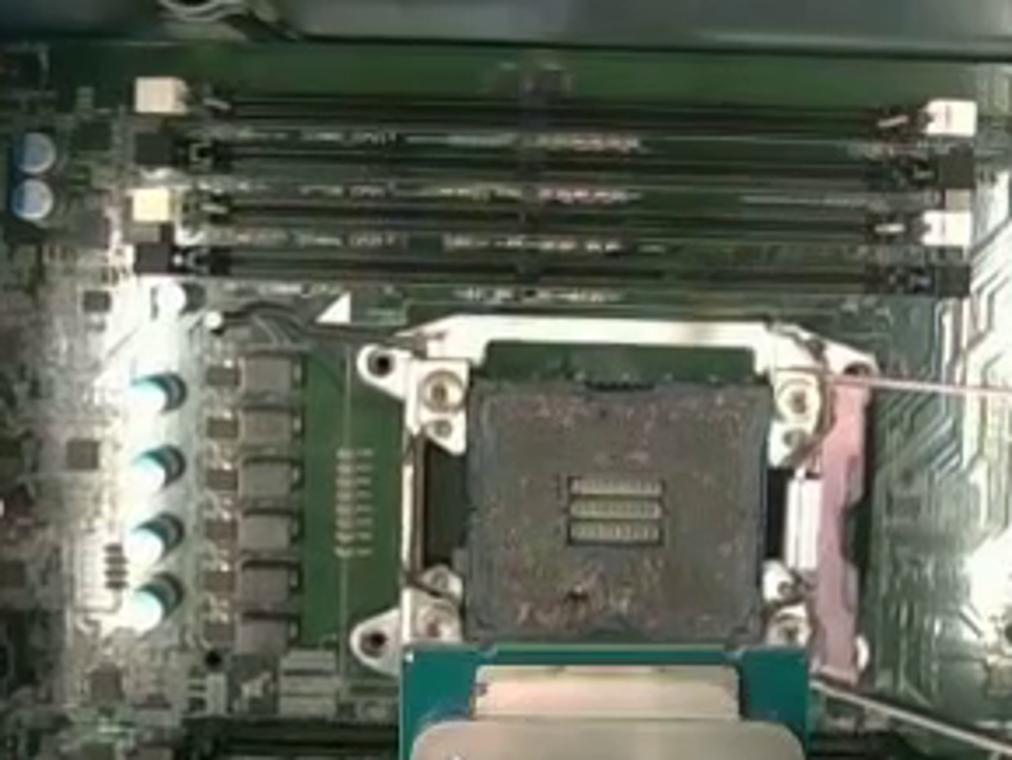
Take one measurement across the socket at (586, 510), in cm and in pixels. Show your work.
Real size ≈ 5.9 cm
Edges: (466, 509), (764, 513)
Size in the image = √((764 - 466)² + (513 - 509)²) = 298 px
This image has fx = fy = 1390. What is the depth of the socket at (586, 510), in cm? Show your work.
Distance = focal length · real size / size in the image = 1390 · 5.9 / 298 = 27.5 cm
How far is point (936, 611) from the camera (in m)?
0.280
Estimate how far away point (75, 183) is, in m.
0.275
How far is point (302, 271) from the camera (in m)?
0.275
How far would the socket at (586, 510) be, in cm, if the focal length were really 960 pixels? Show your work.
Distance = focal length · real size / size in the image = 960 · 5.9 / 298 = 19.0 cm
